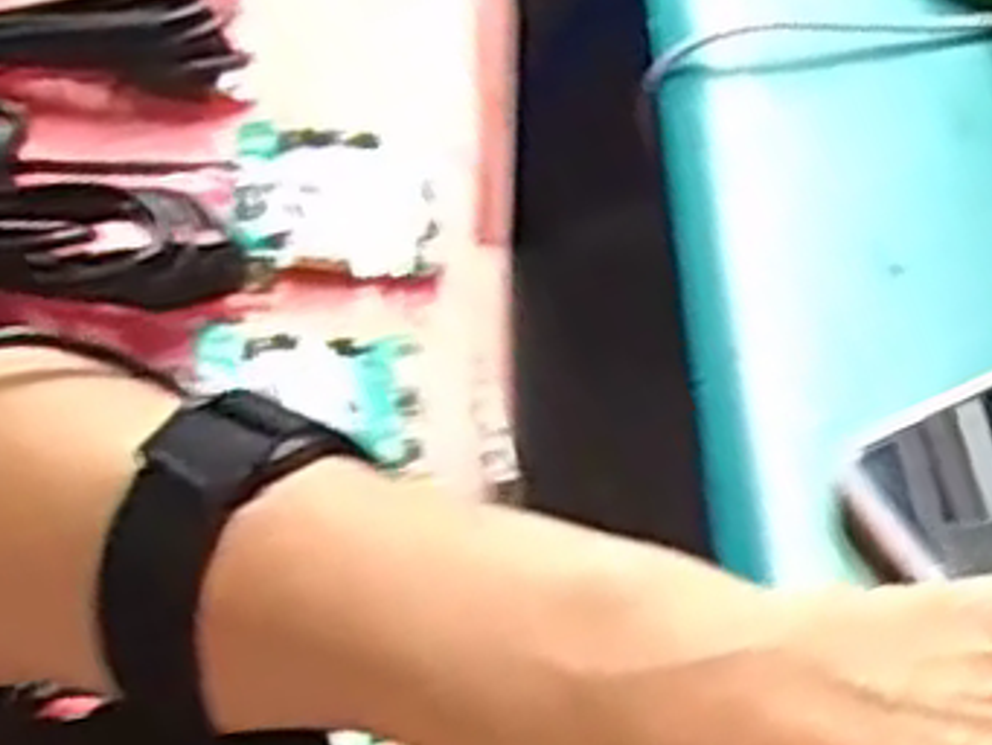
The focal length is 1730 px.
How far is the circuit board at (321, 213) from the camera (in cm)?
50.3
